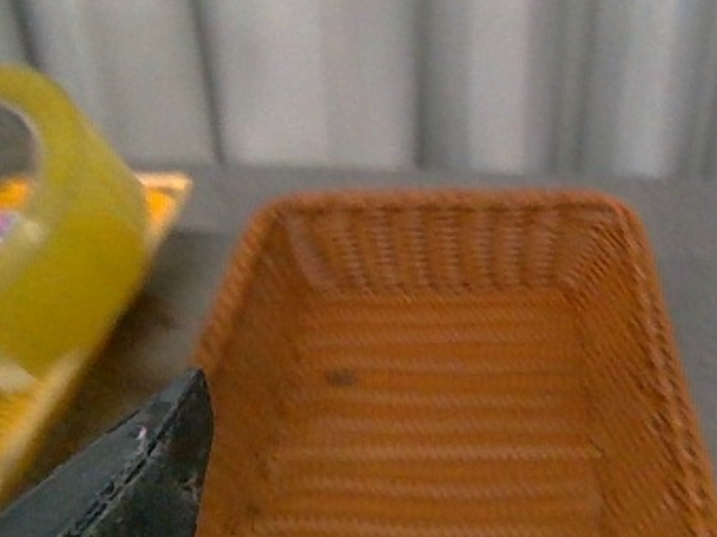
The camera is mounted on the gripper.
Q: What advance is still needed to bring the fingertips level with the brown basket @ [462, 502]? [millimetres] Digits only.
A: 202
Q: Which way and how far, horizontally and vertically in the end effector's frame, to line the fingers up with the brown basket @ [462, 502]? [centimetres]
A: left: 1.5, then down: 25.9
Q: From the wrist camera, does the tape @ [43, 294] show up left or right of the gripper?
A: left
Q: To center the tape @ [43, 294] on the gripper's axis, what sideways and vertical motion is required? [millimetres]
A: left: 152, then down: 97
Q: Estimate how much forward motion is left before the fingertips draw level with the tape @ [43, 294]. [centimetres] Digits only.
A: 14.9
